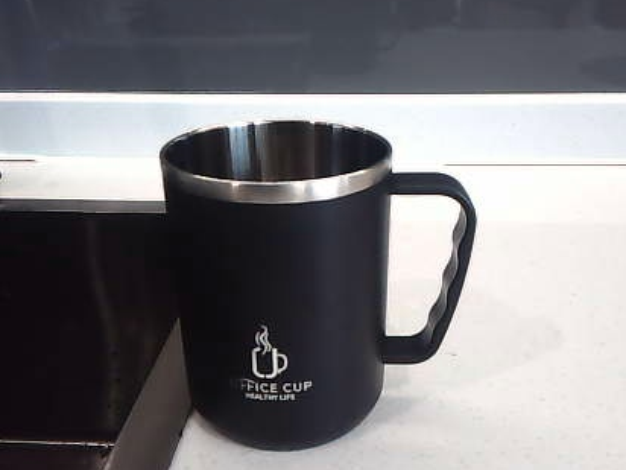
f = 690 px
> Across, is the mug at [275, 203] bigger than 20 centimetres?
No
